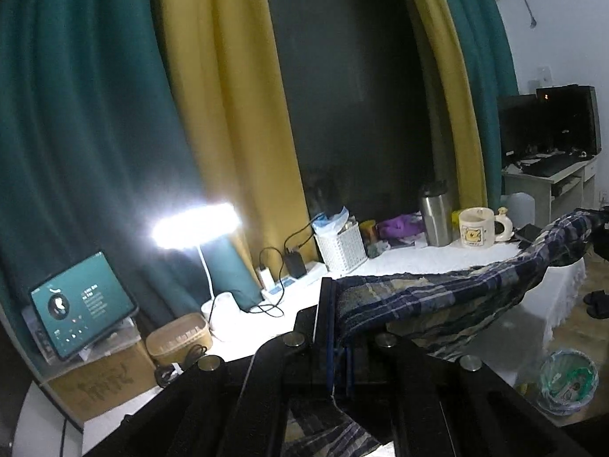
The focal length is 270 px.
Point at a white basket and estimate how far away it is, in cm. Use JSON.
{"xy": [341, 250], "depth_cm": 69.3}
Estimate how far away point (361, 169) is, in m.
0.89
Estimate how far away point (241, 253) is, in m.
0.59
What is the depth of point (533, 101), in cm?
124.5
